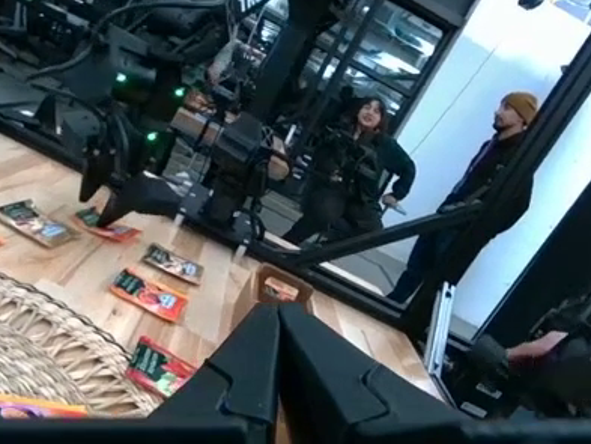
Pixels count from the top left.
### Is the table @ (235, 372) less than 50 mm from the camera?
No

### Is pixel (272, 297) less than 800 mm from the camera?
Yes

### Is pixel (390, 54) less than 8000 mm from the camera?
Yes

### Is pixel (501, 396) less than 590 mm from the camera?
No

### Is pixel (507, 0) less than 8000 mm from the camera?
Yes

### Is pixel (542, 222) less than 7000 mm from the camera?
Yes

